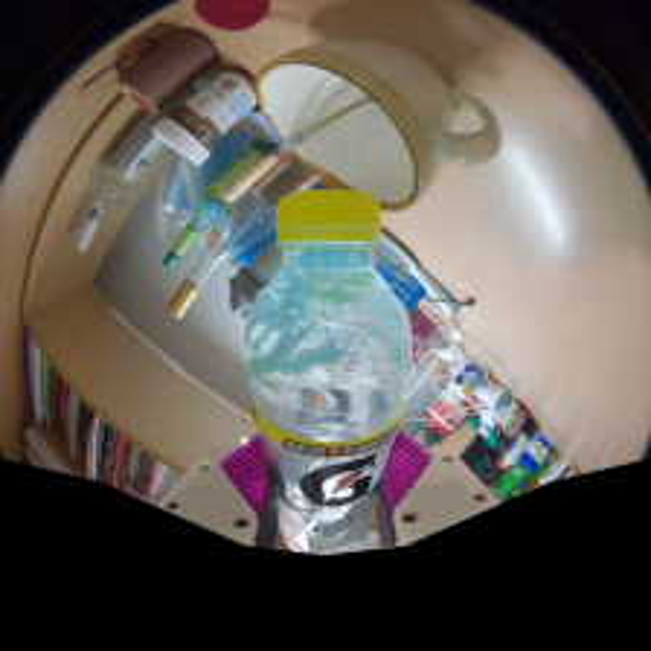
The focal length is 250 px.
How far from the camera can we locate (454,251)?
0.236 m

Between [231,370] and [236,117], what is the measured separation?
1.974 ft

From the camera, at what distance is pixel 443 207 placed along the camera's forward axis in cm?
19.0

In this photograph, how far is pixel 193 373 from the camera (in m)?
0.634

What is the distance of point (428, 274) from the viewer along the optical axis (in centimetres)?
35.0

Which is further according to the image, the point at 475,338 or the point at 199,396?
the point at 199,396

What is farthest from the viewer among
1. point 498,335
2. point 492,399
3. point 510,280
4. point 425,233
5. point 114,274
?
point 114,274

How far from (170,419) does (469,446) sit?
2.385 ft

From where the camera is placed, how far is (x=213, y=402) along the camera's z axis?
0.508m

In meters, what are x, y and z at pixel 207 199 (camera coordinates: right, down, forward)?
(-0.175, -0.184, 0.311)

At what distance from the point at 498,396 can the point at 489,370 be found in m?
0.064

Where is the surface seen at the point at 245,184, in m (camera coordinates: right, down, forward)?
(-0.104, -0.179, 0.278)

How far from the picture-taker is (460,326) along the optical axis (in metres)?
0.414

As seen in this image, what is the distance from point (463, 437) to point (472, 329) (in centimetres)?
41.3

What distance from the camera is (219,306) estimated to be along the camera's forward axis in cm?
60.0

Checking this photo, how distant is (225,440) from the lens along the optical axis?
1.402ft

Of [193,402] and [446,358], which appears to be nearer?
[193,402]
